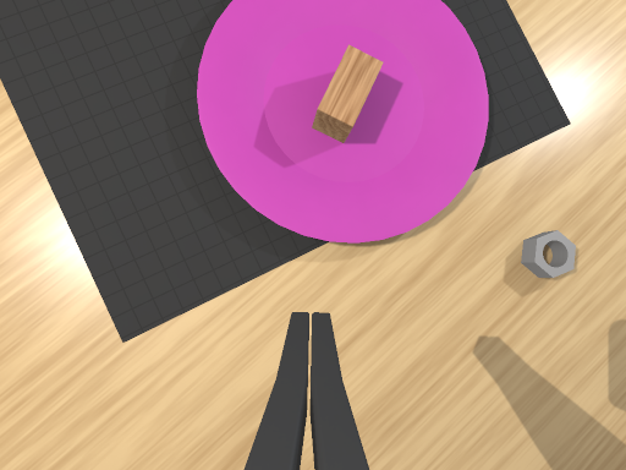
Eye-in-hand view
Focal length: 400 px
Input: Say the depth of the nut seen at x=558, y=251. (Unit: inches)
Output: ~12.5 inches
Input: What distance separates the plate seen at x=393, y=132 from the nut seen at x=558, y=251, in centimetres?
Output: ~16.1 centimetres
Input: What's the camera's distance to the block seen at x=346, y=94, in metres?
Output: ~0.275 metres
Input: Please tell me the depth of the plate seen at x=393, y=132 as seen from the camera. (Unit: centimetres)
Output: ~31.5 centimetres
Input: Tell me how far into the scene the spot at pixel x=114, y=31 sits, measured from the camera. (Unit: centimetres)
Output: ~30.2 centimetres
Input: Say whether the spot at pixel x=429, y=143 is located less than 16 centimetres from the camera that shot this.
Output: no
